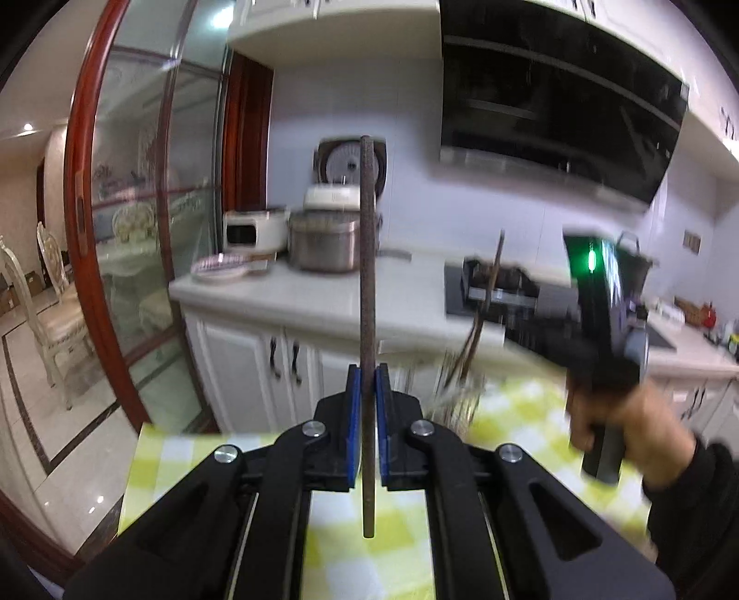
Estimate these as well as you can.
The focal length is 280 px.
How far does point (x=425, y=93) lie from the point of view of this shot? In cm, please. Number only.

84.1

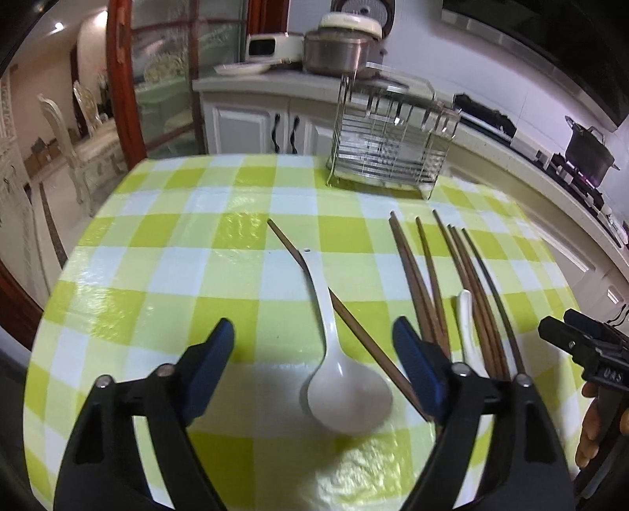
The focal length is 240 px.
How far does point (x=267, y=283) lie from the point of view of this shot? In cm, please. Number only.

21.2

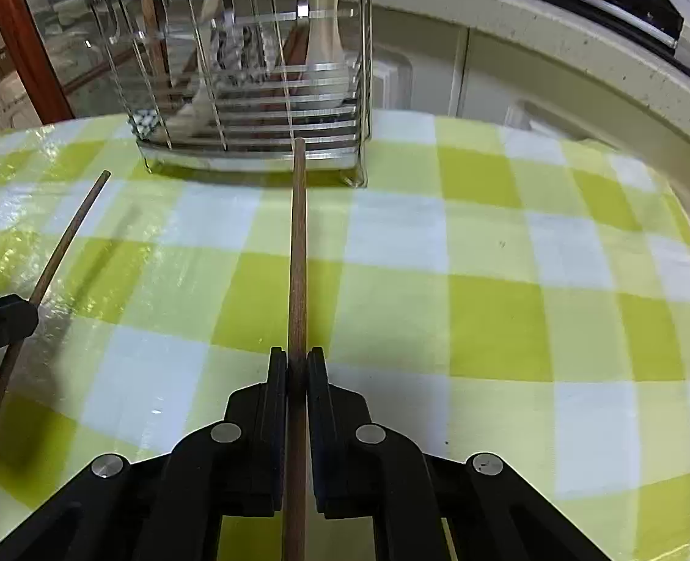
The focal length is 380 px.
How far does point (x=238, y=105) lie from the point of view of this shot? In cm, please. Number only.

18.3

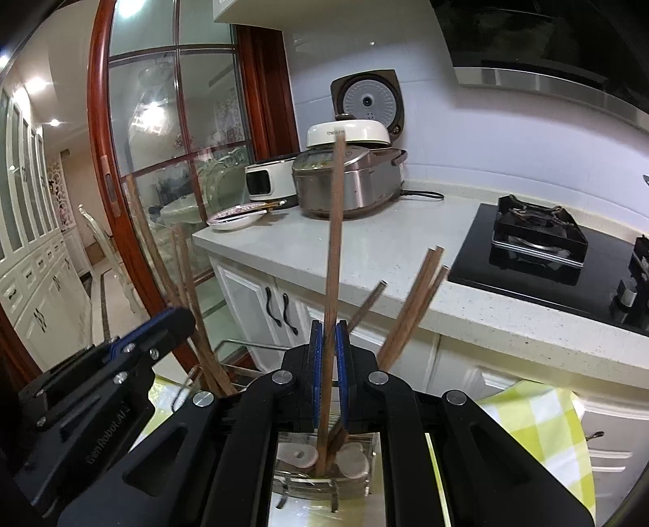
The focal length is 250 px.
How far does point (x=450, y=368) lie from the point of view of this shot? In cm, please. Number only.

35.0

